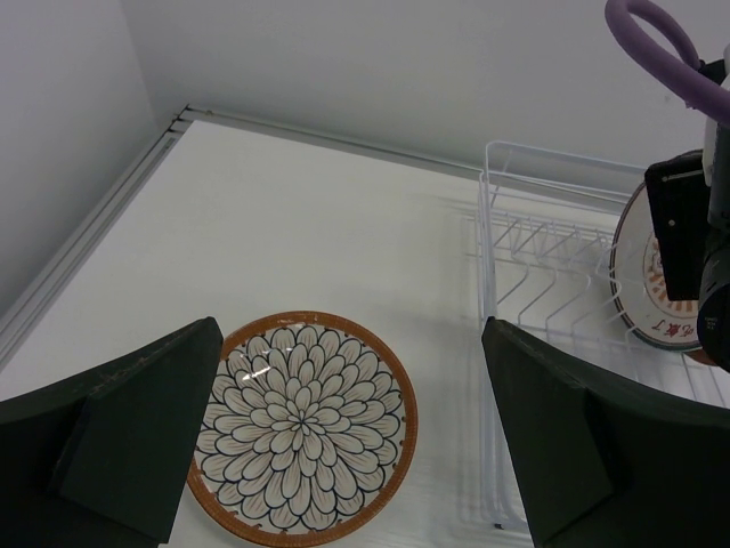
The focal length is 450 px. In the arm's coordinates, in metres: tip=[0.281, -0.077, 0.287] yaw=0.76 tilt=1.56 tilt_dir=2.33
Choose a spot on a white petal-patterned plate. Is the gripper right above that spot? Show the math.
White petal-patterned plate: at (305, 448)
Going straight down, the gripper lands at: (310, 510)
Gap right in the image ≈ -0.009 m
Gap up in the image ≈ 0.051 m
Image right, in the arm's axes = (cos(yaw), sin(yaw)) = (cos(0.76), sin(0.76)) = (0.725, 0.689)
Image up, in the arm's axes = (-sin(yaw), cos(yaw)) = (-0.689, 0.725)
Move = gap right × image right + gap up × image up = -0.009 × (0.725, 0.689) + 0.051 × (-0.689, 0.725) = (-0.042, 0.031) m
Goal = tip + move = (0.281, -0.077) + (-0.042, 0.031) = (0.239, -0.046) m
Length of the move = √((-0.042)² + 0.031²) = 0.052 m
Lined up (within 0.02 m)? 0.052 ≥ 0.02, so no
